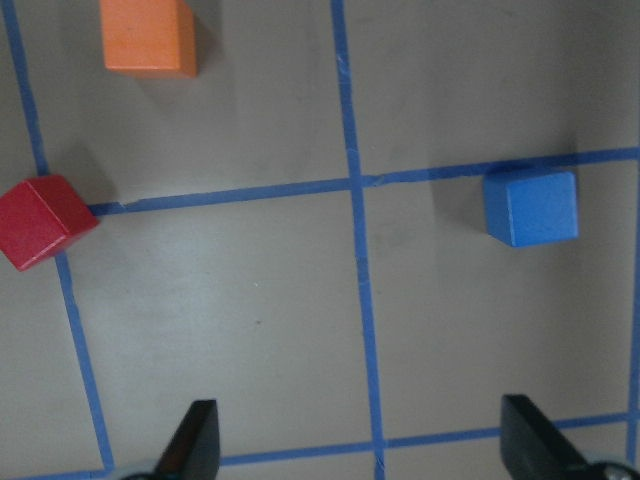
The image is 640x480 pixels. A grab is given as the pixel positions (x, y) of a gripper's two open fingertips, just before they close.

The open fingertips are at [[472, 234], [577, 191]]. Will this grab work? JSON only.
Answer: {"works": true}

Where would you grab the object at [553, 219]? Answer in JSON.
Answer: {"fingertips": [[518, 253], [519, 154]]}

